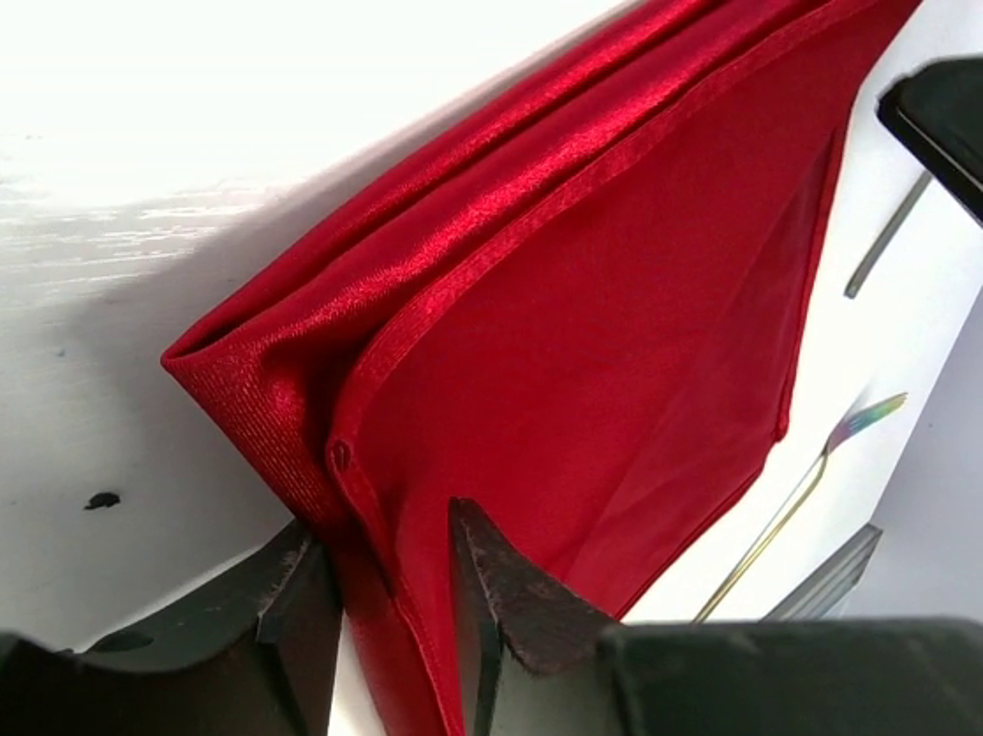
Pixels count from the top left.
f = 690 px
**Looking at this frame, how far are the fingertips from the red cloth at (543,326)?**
I'd put it at 5.7 cm.

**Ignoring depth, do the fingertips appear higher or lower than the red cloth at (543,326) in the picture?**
In the picture, the fingertips appear lower than the red cloth at (543,326).

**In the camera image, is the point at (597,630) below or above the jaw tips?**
In the camera image, the point at (597,630) is below the jaw tips.

